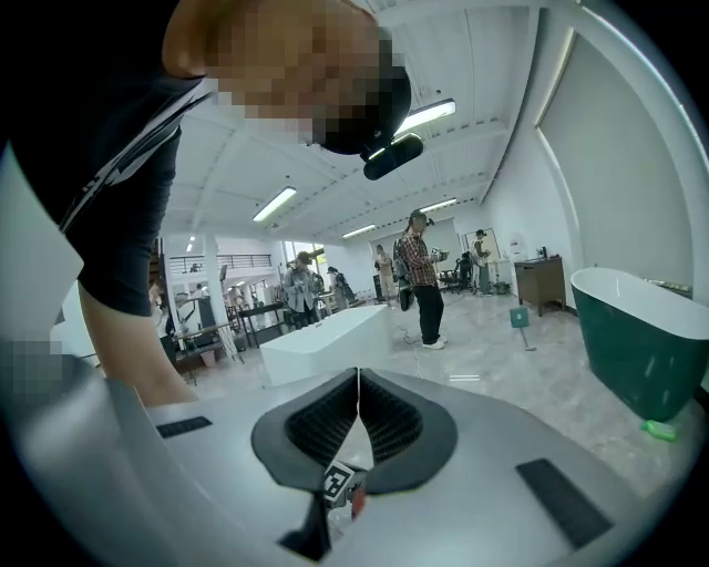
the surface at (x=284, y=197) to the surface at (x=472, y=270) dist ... 15 feet
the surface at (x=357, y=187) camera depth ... 11 feet
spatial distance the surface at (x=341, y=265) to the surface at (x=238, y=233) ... 10 feet
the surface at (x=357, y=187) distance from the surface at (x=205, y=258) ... 12 feet
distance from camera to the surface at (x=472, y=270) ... 13 feet
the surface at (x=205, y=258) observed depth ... 9 feet
